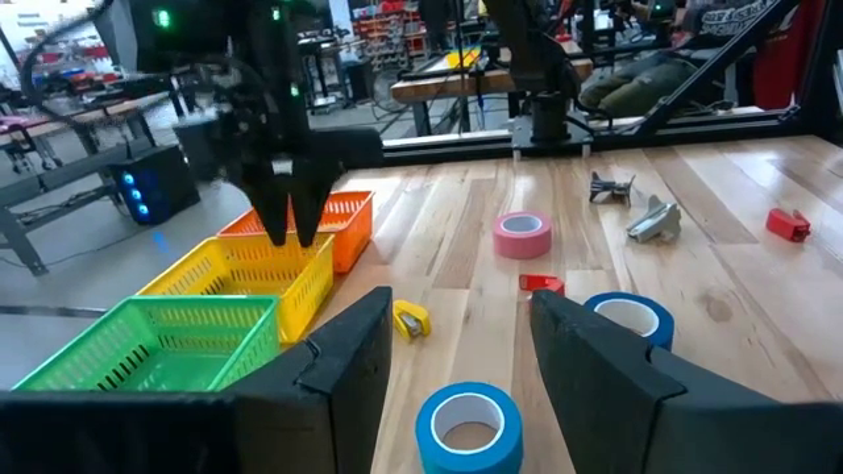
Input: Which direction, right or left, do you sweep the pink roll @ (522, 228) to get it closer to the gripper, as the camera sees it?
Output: left
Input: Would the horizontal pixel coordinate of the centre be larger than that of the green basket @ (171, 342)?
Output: yes
